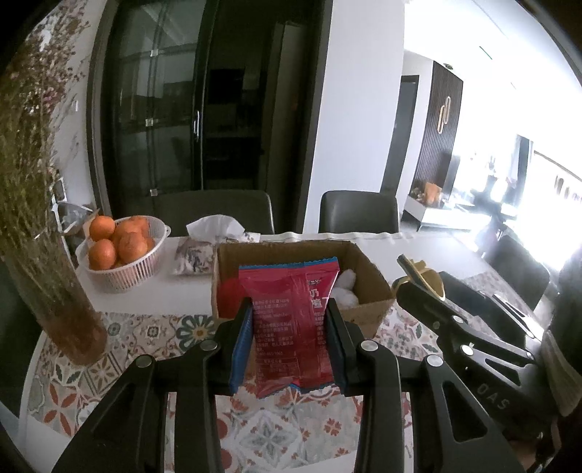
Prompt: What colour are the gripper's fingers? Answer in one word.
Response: Black

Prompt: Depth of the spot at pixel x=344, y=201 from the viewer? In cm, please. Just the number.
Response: 76.5

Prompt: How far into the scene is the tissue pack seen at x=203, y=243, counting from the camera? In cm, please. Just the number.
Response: 48.3

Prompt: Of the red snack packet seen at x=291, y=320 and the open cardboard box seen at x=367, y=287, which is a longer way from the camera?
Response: open cardboard box

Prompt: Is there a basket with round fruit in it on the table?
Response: Yes, a basket of round fruit sits on the left side of the table.

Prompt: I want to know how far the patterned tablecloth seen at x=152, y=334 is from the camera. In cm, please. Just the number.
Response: 33.0

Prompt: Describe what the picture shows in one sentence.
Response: A black robotic gripper holds a red packet in front of an open cardboard box on a table with a patterned cloth, with a basket of round orange fruit to the left and chairs behind.

